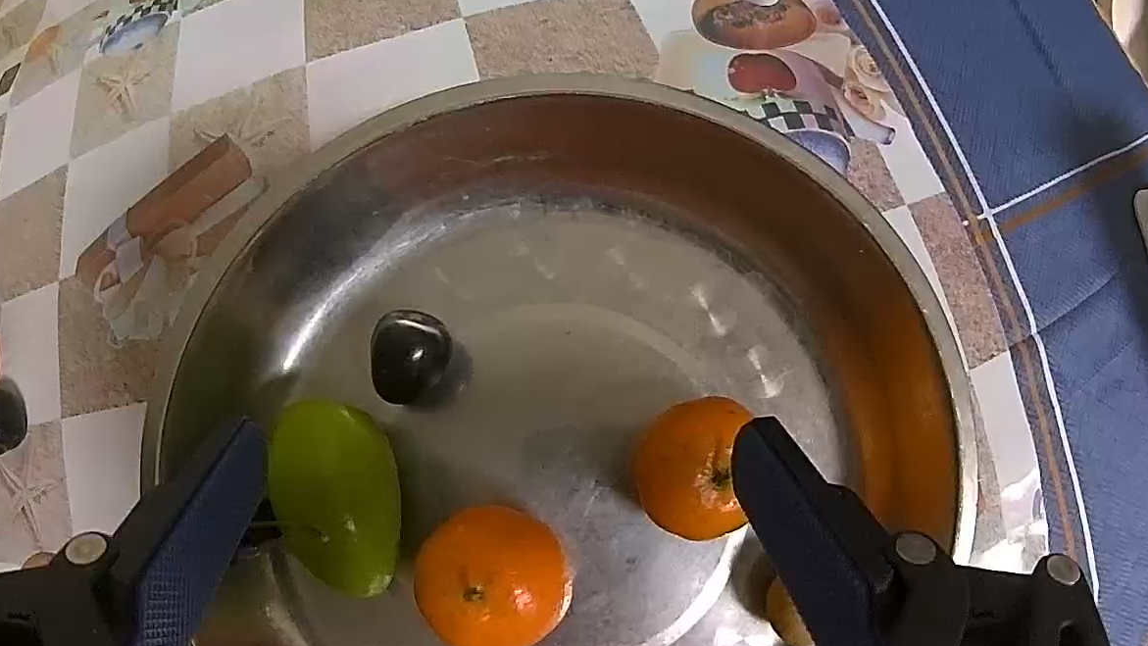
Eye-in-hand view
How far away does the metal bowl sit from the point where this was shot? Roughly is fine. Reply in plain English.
Roughly 135 millimetres.
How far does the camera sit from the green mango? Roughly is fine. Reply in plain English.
Somewhere near 140 millimetres.
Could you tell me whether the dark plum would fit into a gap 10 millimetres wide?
no
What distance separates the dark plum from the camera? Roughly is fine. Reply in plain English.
Somewhere near 160 millimetres.
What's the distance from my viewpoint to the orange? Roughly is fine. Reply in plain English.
Close to 133 millimetres.
